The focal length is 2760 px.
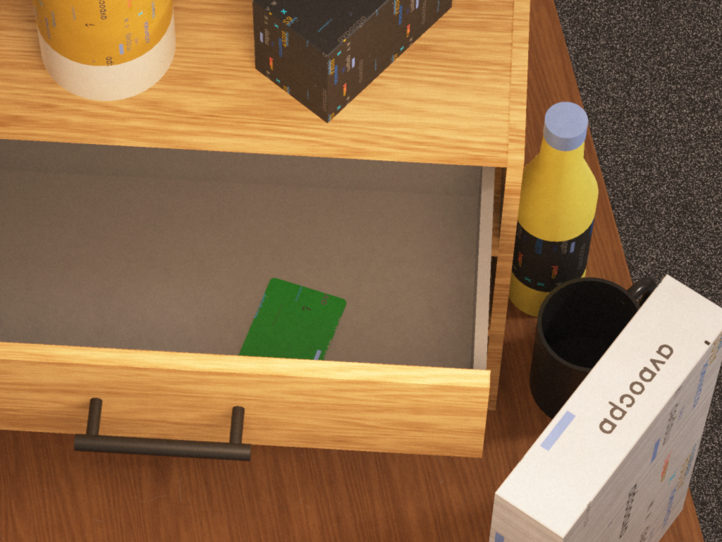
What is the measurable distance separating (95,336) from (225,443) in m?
0.147

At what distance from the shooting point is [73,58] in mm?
1740

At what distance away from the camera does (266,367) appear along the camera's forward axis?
66.75 inches

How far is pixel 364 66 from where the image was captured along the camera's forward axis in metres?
1.759

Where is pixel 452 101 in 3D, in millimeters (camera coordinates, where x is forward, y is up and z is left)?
(1779, 109, -59)

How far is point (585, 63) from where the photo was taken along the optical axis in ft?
9.887

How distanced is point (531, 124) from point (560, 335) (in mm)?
198

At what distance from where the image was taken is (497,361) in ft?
6.546

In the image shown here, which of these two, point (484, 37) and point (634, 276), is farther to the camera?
point (634, 276)

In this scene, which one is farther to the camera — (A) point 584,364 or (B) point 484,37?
(A) point 584,364

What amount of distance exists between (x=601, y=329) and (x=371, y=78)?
14.94 inches

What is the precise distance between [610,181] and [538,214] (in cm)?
97.0

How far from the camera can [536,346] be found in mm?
2014

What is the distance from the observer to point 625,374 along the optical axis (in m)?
1.744

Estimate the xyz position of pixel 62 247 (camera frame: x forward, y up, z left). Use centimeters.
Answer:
(185.0, 1.6, 20.0)

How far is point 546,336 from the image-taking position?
6.761 ft

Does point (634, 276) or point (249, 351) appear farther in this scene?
point (634, 276)
